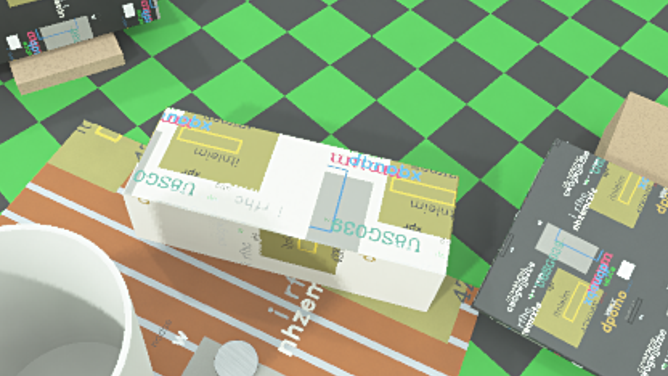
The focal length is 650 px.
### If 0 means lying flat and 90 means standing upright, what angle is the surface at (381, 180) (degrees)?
0 deg

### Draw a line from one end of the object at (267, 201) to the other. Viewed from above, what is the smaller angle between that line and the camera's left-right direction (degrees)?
13 deg

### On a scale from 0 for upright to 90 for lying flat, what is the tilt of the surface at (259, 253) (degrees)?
0 deg

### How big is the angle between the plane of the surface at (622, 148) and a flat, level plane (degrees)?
0 deg

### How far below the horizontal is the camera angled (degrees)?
56 deg

